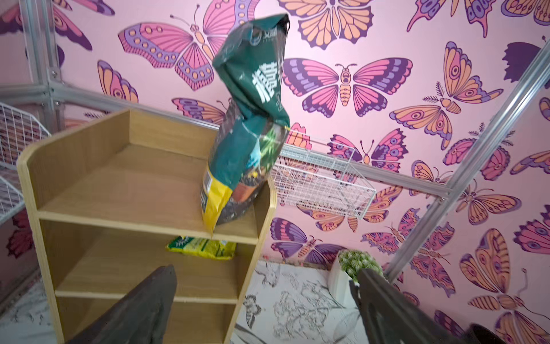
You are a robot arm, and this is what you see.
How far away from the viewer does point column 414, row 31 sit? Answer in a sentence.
Its depth is about 487 mm.

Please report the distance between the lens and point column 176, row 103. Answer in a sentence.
It's roughly 506 mm from the lens.

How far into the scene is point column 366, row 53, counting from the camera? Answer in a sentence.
I'd estimate 498 mm.

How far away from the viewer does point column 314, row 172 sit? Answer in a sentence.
That's 581 mm.

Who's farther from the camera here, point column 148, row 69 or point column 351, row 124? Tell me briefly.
Point column 351, row 124, I'd say.

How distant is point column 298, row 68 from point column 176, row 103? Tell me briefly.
About 331 mm apart.

